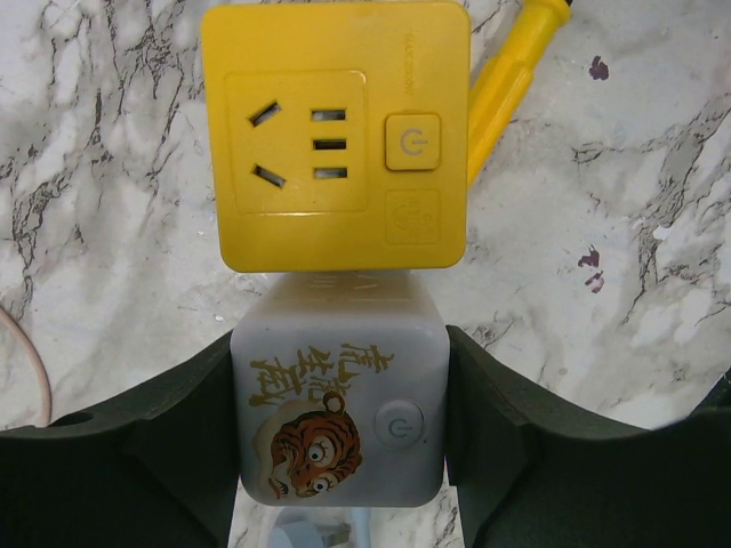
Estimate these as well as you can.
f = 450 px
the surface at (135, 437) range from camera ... 71 millimeters
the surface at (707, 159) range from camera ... 192 millimeters
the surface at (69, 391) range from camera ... 202 millimeters
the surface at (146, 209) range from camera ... 186 millimeters
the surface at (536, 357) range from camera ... 209 millimeters
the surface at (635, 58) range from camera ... 181 millimeters
